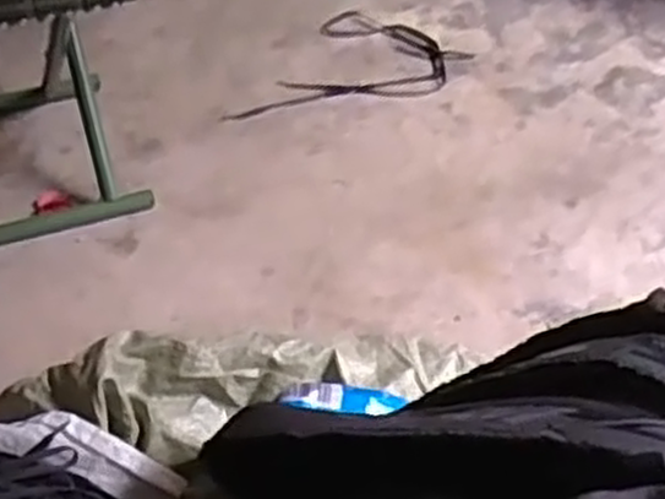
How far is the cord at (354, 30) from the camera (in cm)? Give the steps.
Opposite edges: (224, 116), (444, 85)
Real size ≈ 31.1 cm
Apparent size = √((444 − 224)² + (116 − 85)²) = 222 px
Focal length ≈ 960 px
Distance from the camera = focal length × real size / apparent size = 960 × 31.1 / 222 = 134.5 cm
